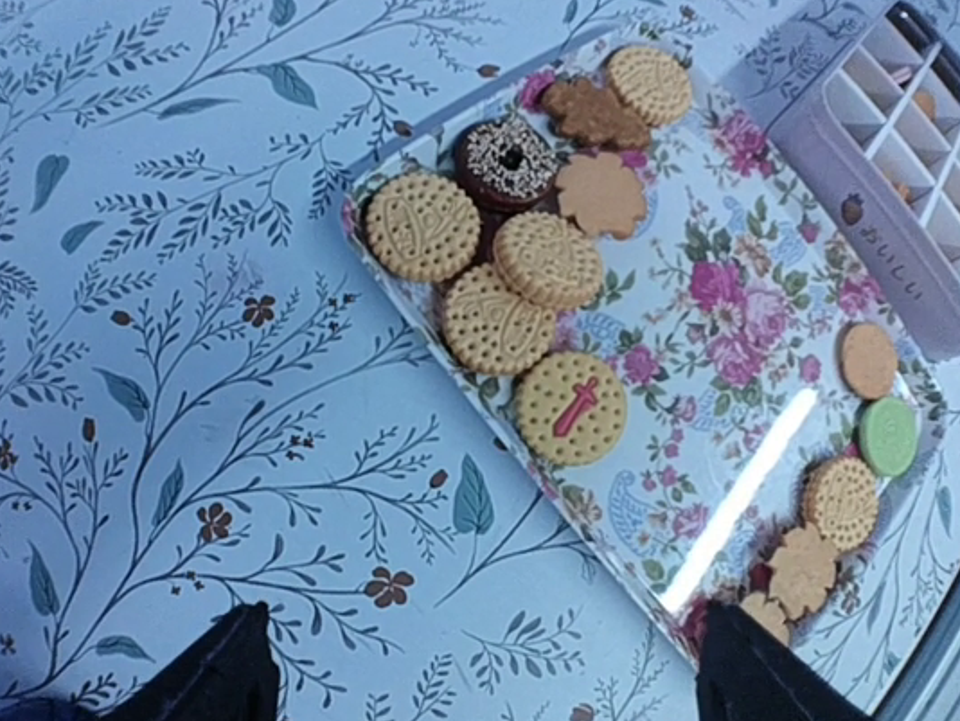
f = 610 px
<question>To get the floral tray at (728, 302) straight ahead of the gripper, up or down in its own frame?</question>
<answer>down</answer>
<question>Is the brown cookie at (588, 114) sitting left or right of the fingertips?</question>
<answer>right</answer>
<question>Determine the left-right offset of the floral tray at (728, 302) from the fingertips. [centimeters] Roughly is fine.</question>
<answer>12 cm to the right</answer>
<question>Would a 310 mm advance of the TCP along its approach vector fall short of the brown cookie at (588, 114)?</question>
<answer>no</answer>
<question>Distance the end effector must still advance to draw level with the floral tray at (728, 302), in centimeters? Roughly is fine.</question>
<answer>about 20 cm</answer>
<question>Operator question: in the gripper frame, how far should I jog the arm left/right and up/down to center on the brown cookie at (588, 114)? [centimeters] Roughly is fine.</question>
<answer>5 cm to the right, 6 cm up</answer>
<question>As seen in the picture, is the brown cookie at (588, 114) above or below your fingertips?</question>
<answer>above</answer>
